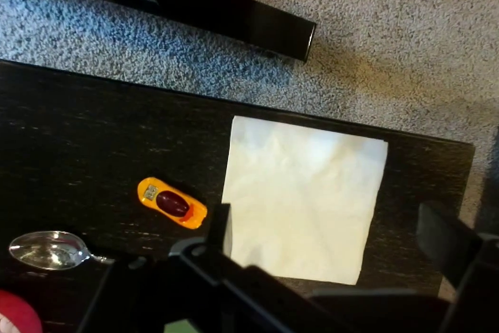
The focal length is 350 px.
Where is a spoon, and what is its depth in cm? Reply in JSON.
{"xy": [52, 250], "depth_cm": 35.5}
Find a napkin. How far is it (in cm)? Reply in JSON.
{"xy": [303, 200], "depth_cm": 37.3}
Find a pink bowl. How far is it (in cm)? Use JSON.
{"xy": [6, 318], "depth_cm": 37.2}
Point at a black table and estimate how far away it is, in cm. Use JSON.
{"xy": [72, 142], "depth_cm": 35.1}
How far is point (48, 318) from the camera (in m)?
0.379
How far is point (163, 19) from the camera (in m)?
0.754
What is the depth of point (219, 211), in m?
0.145
